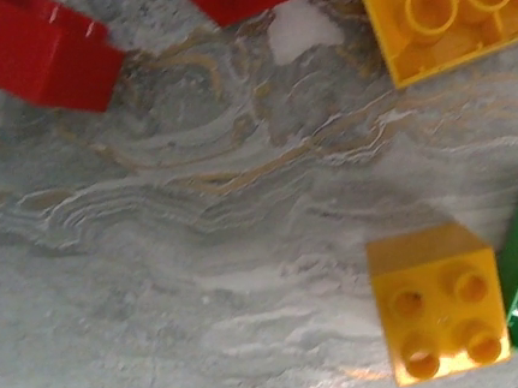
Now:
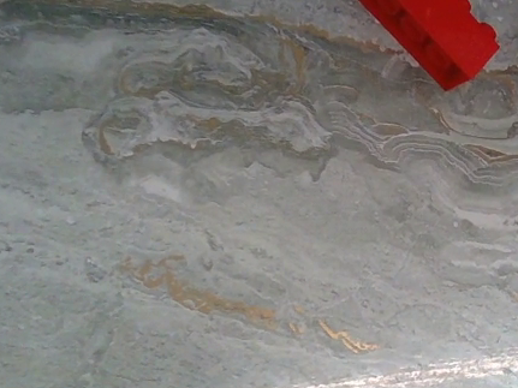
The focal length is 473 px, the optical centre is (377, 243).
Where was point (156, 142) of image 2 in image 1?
out of view
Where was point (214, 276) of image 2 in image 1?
out of view
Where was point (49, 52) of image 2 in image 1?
out of view
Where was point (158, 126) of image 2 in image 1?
out of view
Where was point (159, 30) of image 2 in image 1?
out of view
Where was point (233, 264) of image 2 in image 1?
out of view
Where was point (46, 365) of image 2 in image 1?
out of view
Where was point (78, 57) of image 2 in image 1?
out of view
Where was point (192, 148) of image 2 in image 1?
out of view
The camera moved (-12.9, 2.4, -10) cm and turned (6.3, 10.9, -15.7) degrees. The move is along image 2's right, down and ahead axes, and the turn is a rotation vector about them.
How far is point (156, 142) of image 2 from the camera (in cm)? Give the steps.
In image 1: out of view, so can't triangulate
Depth by eye ~ 20.5 cm
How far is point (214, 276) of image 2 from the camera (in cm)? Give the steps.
In image 1: out of view, so can't triangulate
Depth by eye ~ 21.8 cm
